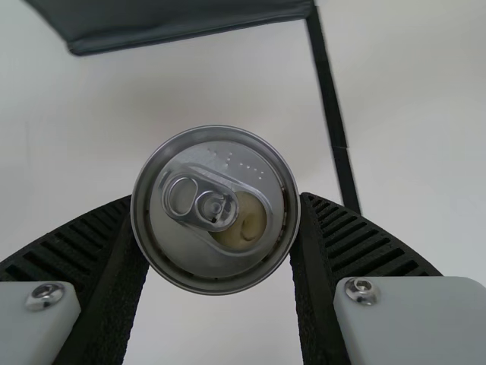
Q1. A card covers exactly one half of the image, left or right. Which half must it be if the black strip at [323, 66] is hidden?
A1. right

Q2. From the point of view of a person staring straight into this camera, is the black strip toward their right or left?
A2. left

